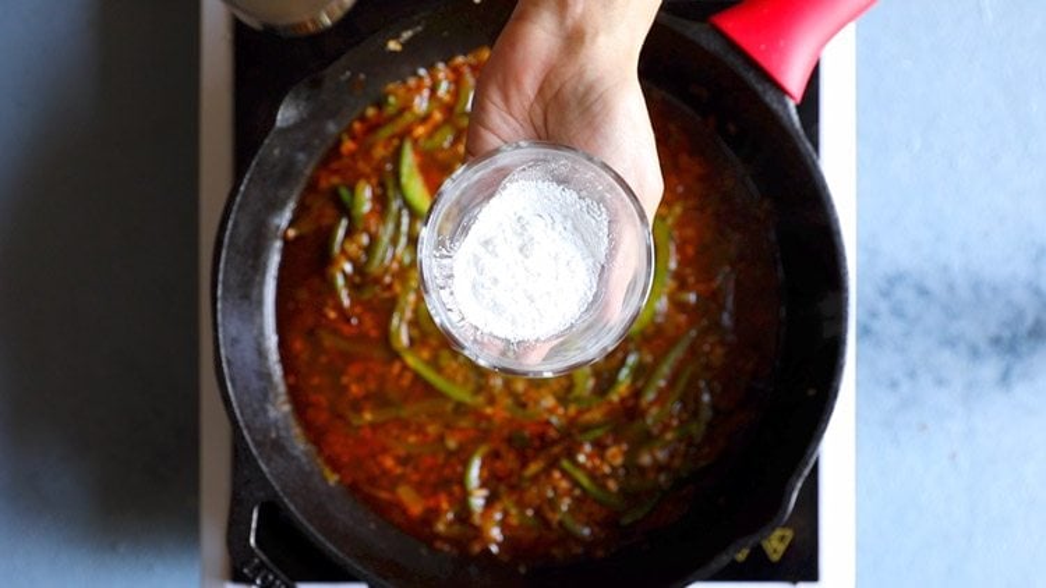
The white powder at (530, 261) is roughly 0.055m across.
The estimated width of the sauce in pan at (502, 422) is 0.225m.
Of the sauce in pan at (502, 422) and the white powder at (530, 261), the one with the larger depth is the sauce in pan.
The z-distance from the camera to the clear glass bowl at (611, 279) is 0.726m.
